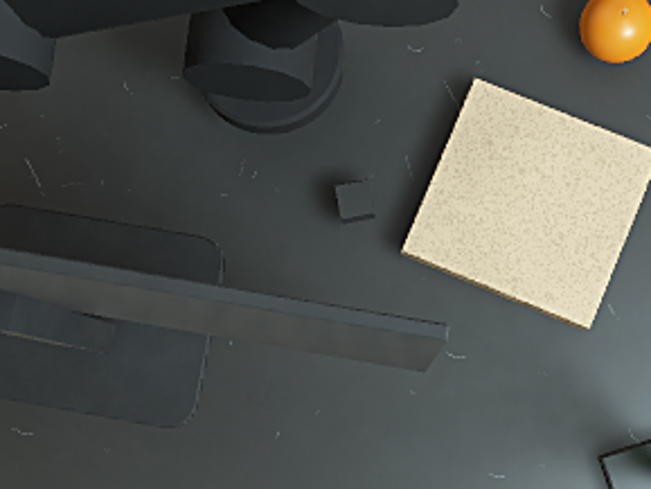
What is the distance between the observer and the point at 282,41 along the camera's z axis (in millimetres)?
853

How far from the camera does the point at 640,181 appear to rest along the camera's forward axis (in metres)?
0.98

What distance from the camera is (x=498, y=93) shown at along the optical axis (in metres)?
1.00

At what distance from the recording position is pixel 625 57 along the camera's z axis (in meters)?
0.99

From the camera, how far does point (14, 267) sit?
0.54m

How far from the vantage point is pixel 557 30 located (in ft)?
3.40

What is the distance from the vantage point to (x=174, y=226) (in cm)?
102.8

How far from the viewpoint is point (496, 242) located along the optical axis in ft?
3.22

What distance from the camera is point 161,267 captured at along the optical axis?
1.01 metres
